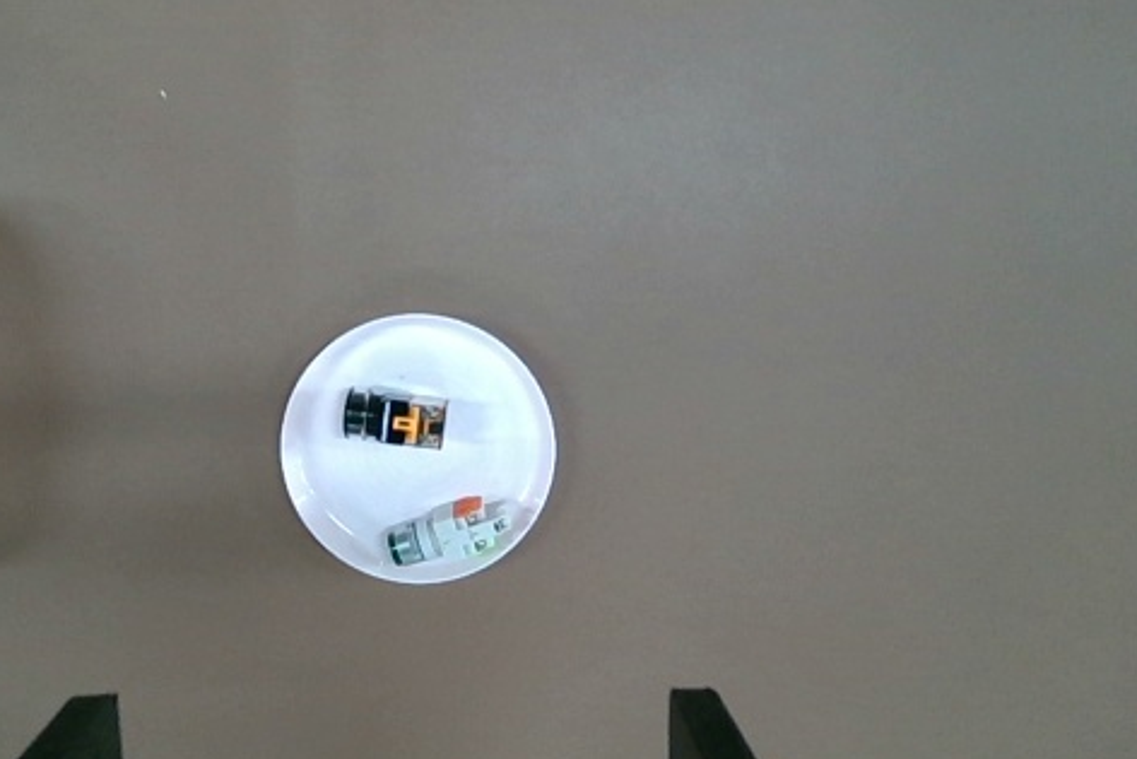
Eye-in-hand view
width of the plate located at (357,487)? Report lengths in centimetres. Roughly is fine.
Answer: 19 cm
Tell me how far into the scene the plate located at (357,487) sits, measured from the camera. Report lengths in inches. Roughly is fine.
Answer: 25 in
